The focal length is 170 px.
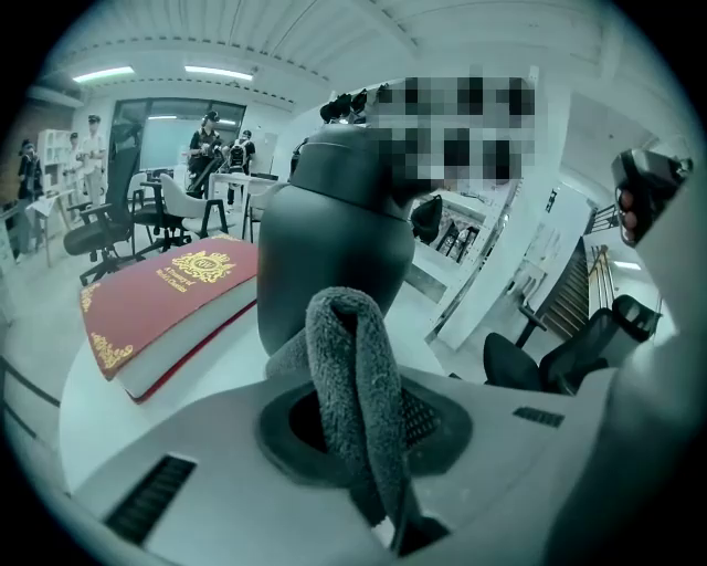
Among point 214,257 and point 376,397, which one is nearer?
point 376,397

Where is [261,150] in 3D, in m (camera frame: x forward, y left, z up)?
(3.104, 2.327, 3.169)

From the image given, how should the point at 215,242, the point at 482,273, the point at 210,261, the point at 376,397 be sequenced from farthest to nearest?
1. the point at 482,273
2. the point at 215,242
3. the point at 210,261
4. the point at 376,397

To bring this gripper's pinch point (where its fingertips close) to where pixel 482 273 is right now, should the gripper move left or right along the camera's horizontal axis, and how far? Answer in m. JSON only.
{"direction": "right", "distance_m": 0.925}

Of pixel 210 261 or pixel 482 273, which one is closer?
pixel 210 261

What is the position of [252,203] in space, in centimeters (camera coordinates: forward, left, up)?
(129.1, 95.1, 70.2)

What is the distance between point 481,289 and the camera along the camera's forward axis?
1090mm

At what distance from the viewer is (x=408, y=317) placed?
1230 mm

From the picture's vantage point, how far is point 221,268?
0.19 meters

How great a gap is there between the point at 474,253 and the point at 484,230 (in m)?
0.13

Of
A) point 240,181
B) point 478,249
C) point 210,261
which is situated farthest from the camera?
point 240,181

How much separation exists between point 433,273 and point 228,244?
95.8 centimetres

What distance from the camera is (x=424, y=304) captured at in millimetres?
1468

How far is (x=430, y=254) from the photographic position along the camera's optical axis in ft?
3.91

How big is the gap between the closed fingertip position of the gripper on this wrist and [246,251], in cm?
26.4

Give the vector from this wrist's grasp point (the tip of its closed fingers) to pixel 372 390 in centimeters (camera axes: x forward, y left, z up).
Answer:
(-4.7, 0.1, 0.7)

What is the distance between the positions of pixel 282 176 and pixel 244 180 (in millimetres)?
3132

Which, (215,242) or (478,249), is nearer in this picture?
(215,242)

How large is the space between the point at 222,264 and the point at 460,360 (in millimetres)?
1598

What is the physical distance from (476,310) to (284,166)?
16.368ft

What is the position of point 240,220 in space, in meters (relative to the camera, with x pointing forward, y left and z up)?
(2.340, 1.932, 1.002)

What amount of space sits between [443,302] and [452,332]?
1.897 feet

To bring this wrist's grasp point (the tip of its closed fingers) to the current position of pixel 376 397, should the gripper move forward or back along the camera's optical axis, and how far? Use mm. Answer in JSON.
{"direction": "back", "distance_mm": 48}

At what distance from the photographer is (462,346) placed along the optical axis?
1.33 meters

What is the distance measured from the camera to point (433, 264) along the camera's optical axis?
3.225ft

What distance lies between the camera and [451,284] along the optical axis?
0.85 m

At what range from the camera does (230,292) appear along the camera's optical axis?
16.7 cm
